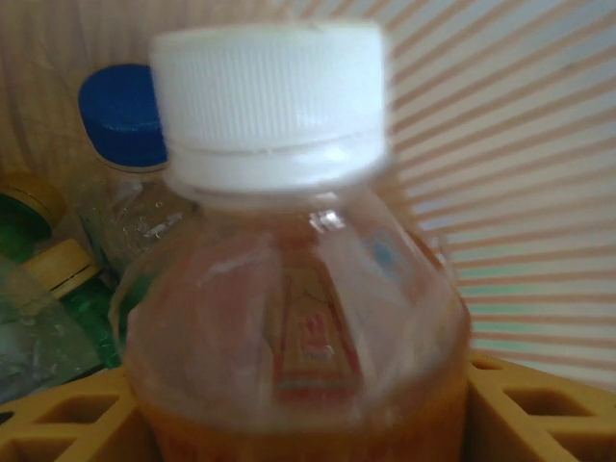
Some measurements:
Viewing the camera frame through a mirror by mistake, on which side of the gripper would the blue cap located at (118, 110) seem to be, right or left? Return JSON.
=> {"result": "right"}
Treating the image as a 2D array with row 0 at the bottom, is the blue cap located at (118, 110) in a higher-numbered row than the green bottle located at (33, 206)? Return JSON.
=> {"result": "yes"}
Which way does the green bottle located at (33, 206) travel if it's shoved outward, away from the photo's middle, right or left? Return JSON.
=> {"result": "left"}
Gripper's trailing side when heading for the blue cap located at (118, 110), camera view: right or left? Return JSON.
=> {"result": "right"}
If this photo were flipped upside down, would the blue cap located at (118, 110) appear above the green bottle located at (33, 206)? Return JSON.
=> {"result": "no"}
